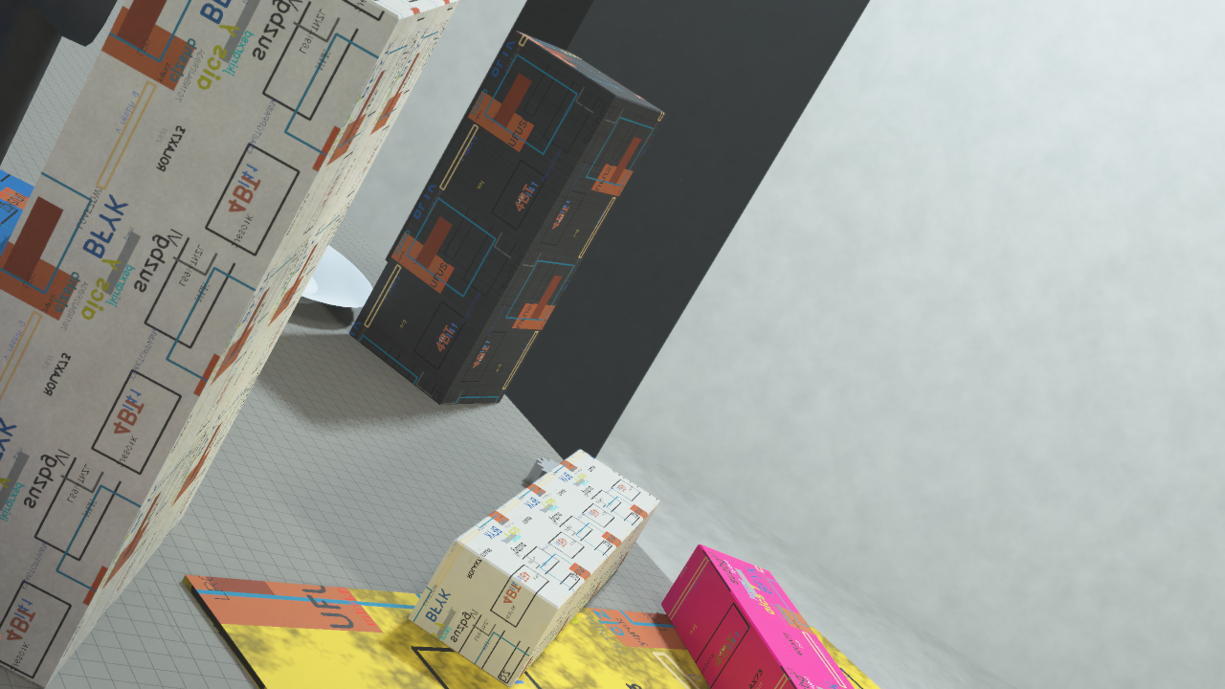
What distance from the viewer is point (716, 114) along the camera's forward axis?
2098 mm

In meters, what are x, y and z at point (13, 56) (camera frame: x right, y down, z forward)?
(-0.245, -0.118, 0.665)

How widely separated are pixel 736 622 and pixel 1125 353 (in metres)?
2.57

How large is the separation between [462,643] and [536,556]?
48 millimetres

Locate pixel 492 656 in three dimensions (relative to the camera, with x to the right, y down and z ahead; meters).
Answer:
(-0.047, 0.121, 0.629)

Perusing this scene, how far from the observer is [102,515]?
46.4 centimetres

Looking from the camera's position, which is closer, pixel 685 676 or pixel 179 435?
pixel 179 435

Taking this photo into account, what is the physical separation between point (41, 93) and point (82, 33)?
39.1cm

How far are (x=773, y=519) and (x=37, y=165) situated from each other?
2538 millimetres

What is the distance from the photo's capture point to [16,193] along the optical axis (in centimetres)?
62.8

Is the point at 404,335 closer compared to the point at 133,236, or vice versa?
the point at 133,236

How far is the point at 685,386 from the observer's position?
331.4cm

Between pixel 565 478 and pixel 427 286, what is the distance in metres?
0.19

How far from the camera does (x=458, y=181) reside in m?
0.90

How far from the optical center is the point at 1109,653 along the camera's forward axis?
10.525 feet

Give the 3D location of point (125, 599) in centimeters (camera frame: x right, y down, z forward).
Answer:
(-16.4, 8.6, 54.6)

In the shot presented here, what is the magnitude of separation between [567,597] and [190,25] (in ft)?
0.96

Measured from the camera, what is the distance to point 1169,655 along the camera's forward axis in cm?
318.5

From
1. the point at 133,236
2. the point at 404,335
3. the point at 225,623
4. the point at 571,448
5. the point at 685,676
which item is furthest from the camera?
the point at 571,448

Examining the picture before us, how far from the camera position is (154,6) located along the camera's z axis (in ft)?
1.41

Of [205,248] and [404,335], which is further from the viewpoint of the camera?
[404,335]

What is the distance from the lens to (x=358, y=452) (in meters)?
0.77

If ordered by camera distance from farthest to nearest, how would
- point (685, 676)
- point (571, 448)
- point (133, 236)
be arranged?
point (571, 448), point (685, 676), point (133, 236)
